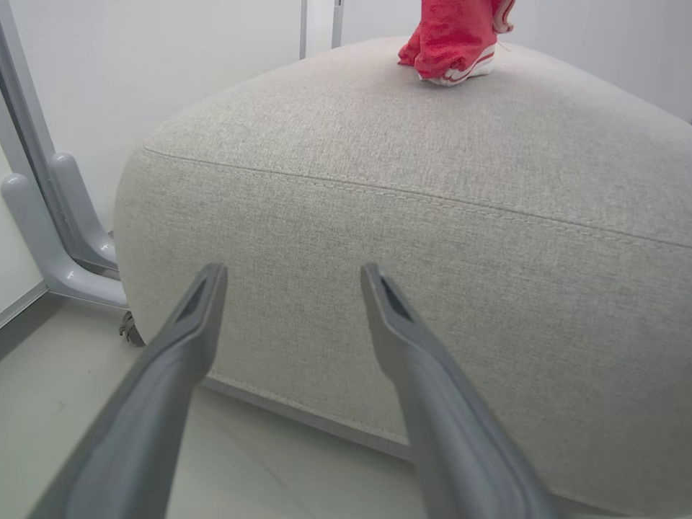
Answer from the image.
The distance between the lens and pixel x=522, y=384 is 10 inches.
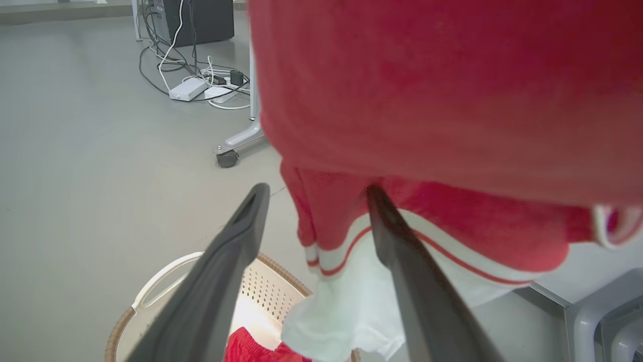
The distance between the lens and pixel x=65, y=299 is 17 inches.
